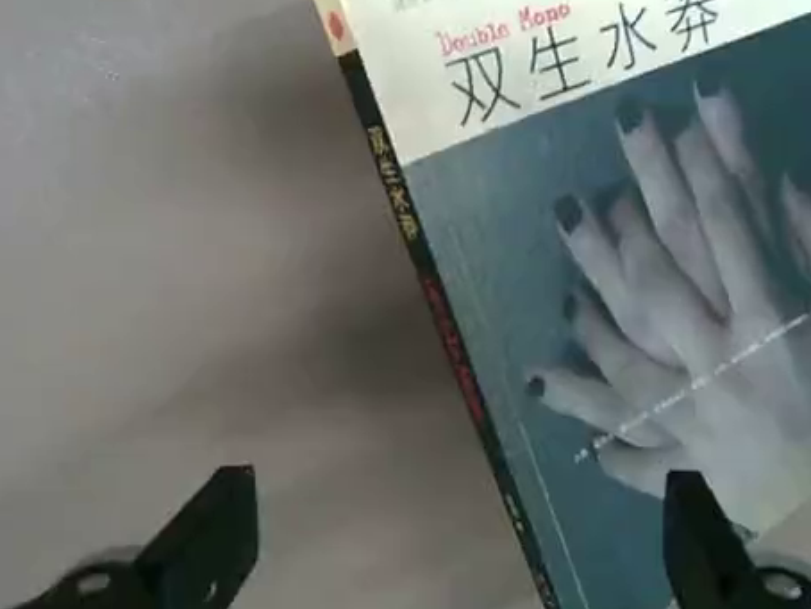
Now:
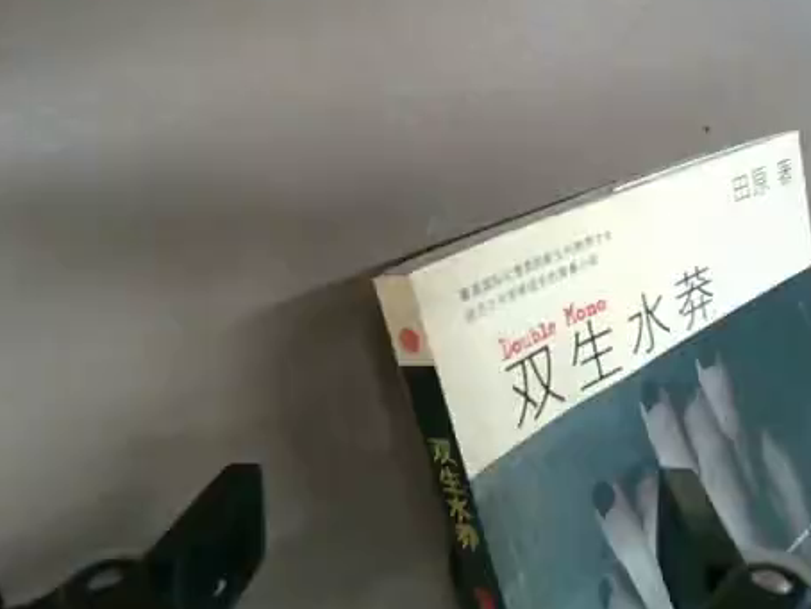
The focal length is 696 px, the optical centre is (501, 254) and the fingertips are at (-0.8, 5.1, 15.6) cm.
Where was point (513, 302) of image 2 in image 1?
out of view
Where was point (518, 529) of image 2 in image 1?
[461, 224]
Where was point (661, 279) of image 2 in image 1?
out of view
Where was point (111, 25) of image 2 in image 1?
out of view
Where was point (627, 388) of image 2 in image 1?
[600, 104]
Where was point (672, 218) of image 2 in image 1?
out of view
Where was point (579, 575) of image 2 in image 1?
[537, 283]
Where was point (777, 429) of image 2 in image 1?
[805, 178]
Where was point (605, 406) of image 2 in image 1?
[571, 119]
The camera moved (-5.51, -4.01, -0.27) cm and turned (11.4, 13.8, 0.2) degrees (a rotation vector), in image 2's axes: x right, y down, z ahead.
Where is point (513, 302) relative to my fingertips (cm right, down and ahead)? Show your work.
In image 1: out of view, so can't triangulate
Depth by eye ≈ 16.9 cm
Right of the camera = (x - centre x) * depth / focal length = (513 - 501) * 16.9 / 696 = 0.3 cm
Down from the camera = (y - centre y) * depth / focal length = (302 - 254) * 16.9 / 696 = 1.2 cm
Offset = (right, down, depth) - fingertips = (0.3, 1.2, 16.9) - (-0.8, 5.1, 15.6) = (1.1, -3.9, 1.3) cm
Between the fingers? no
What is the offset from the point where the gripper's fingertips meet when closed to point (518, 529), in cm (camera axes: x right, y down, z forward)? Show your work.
In image 1: (461, 224)
Lens distortion: small
With the camera's turn undone = (461, 224) rotated by (-11.4, -13.8, -0.2) degrees = (285, 366)
Parallax in x = 285 - 518 = -233 px
Pixels from centre = 285 - 501 = -216 px
Depth = (focal length * move right - pixels from centre * move ahead) / parallax = (696 * (-5.51) - (-216) * (-0.27)) / (-233) = (-3834.96 - 58.32) / (-233) = -3893.28 / (-233) = 16.7 cm
Right of the camera = (x - centre x) * depth / focal length = (518 - 501) * 16.7 / 696 = 0.4 cm
Down from the camera = (y - centre y) * depth / focal length = (529 - 254) * 16.7 / 696 = 6.6 cm
Offset = (right, down, depth) - fingertips = (0.4, 6.6, 16.7) - (-0.8, 5.1, 15.6) = (1.2, 1.5, 1.1) cm
Between the fingers? maybe
